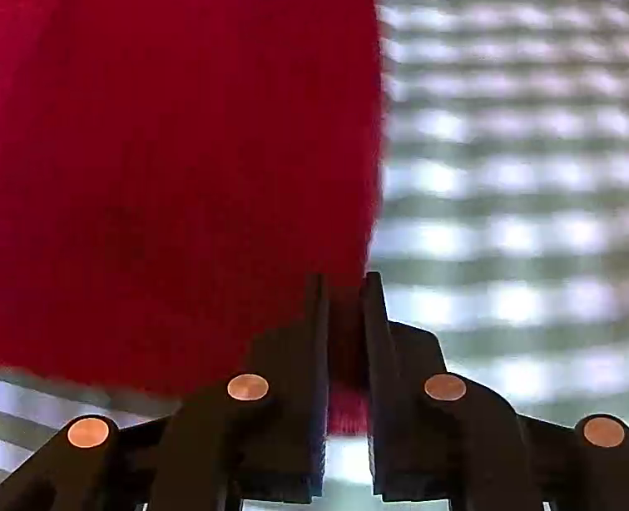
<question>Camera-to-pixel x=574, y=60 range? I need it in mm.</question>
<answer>221 millimeters</answer>
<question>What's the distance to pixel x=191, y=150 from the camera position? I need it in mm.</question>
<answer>210 millimeters</answer>
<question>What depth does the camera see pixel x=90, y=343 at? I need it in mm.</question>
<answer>183 millimeters</answer>
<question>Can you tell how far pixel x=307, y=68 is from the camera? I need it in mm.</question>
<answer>226 millimeters</answer>
